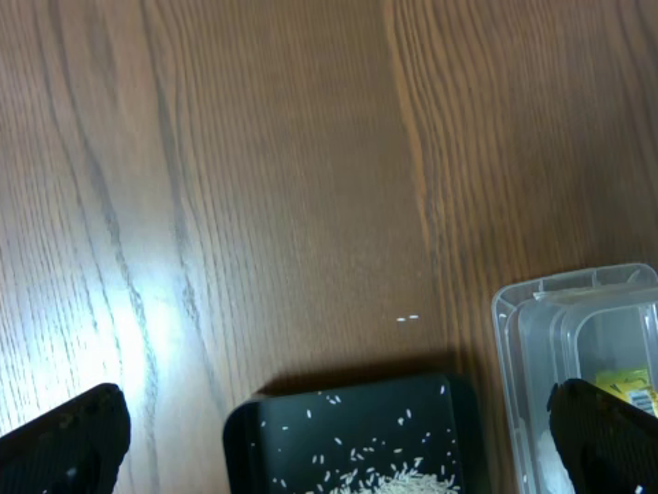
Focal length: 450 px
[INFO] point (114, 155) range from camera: 14.1 in
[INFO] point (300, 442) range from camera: 14.1 in
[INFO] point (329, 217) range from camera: 14.3 in
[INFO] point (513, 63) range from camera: 14.5 in
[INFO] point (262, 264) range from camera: 14.2 in
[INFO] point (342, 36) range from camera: 14.4 in
